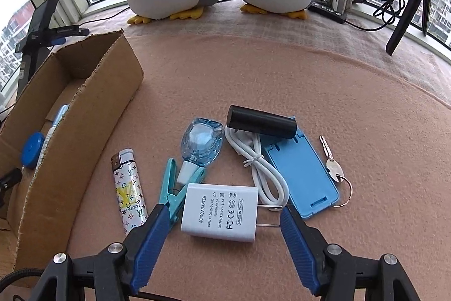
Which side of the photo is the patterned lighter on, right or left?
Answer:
left
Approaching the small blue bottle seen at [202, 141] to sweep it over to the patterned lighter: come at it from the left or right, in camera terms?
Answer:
right
